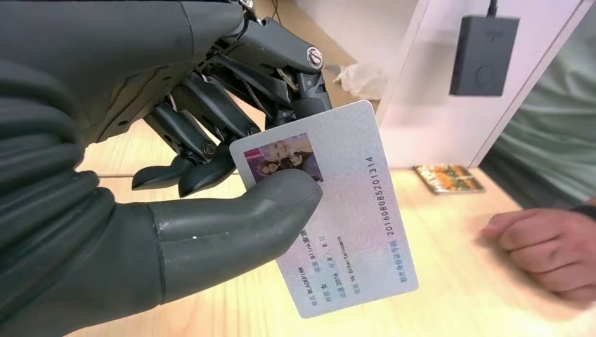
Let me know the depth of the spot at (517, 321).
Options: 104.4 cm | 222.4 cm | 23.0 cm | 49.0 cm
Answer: 23.0 cm
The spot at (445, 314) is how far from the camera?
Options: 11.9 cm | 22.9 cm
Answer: 22.9 cm
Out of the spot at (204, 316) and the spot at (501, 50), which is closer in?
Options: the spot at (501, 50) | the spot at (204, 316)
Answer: the spot at (204, 316)
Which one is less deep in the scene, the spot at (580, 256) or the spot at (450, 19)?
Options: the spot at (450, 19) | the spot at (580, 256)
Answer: the spot at (580, 256)
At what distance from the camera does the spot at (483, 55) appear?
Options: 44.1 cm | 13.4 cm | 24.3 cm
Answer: 24.3 cm
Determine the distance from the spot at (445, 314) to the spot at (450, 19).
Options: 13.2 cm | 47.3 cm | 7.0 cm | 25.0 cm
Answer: 25.0 cm
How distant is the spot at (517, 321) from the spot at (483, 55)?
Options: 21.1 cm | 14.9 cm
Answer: 21.1 cm
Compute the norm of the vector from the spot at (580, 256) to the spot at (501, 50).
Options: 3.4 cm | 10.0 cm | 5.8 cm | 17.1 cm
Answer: 17.1 cm
